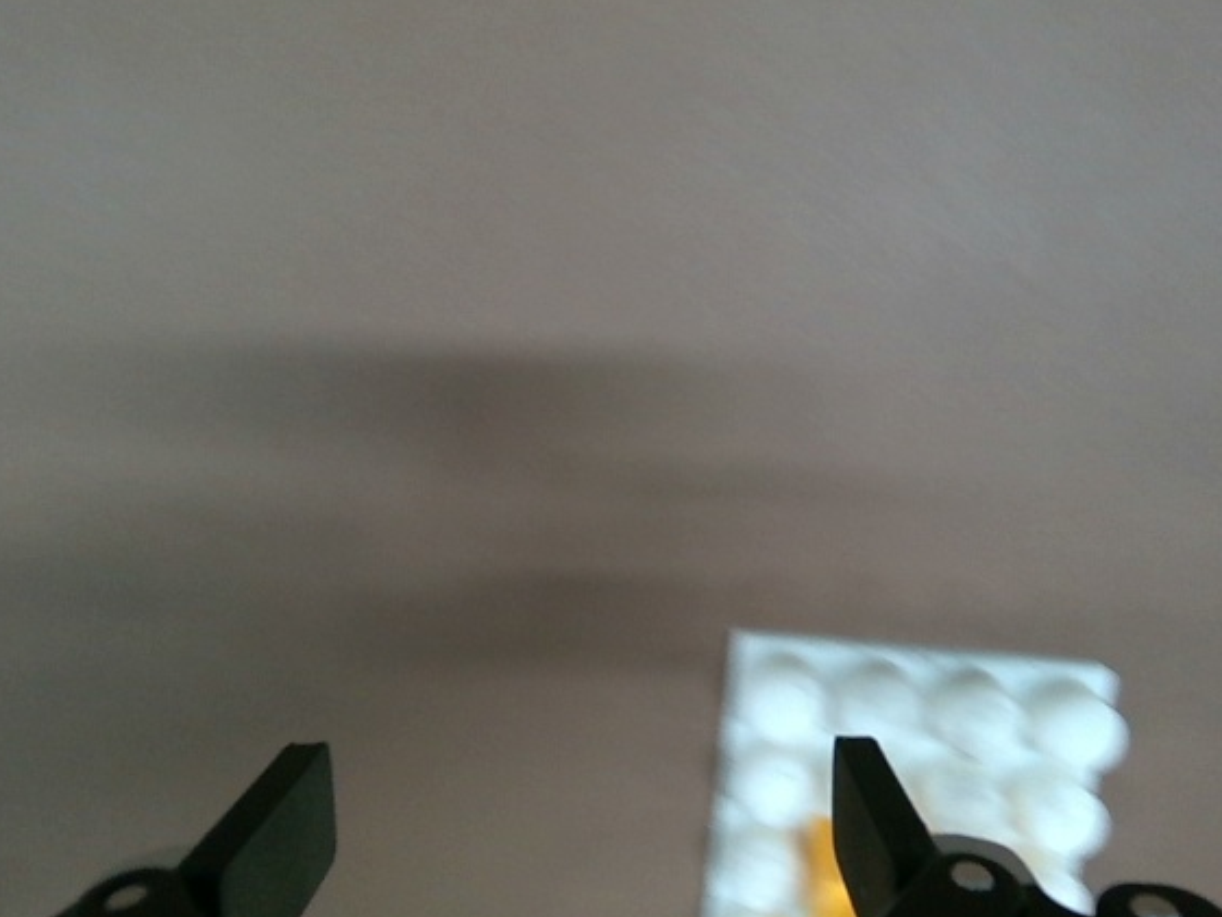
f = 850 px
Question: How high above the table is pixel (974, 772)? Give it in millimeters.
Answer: About 19 mm

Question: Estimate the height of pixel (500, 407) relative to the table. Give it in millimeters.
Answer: About 0 mm

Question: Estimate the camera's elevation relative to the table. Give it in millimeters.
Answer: About 278 mm

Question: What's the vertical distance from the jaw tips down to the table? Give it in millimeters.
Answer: About 129 mm

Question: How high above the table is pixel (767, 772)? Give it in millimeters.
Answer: About 15 mm

